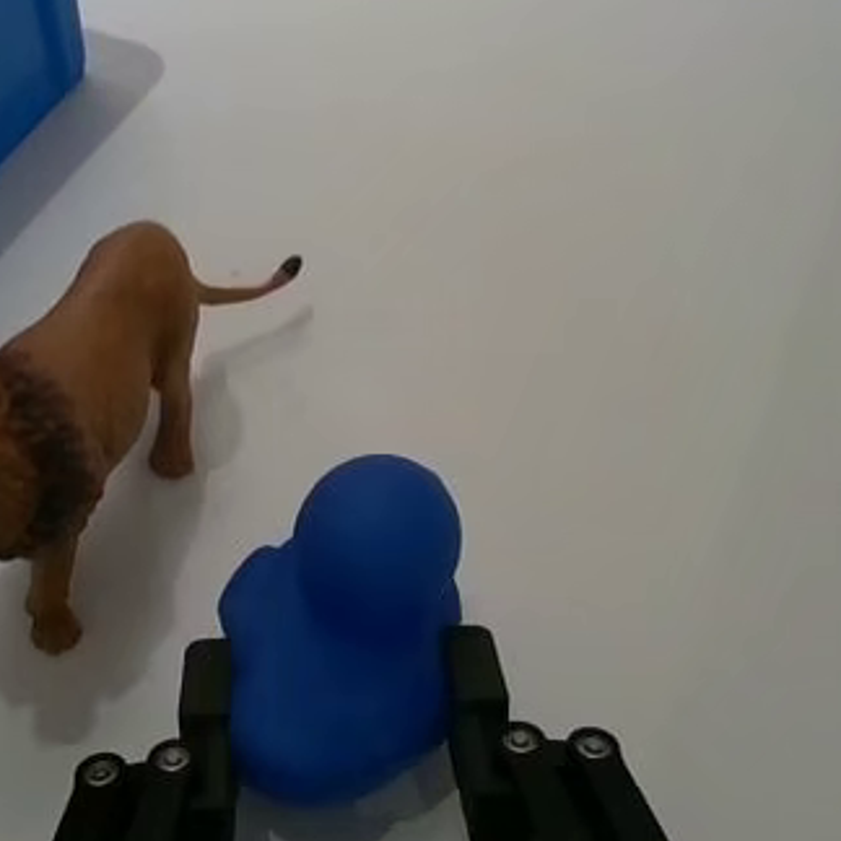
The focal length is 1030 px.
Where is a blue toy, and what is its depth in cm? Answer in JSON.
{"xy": [333, 619], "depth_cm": 15.8}
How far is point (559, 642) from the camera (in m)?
0.191
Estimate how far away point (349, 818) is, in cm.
16.8
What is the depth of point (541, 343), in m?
0.239
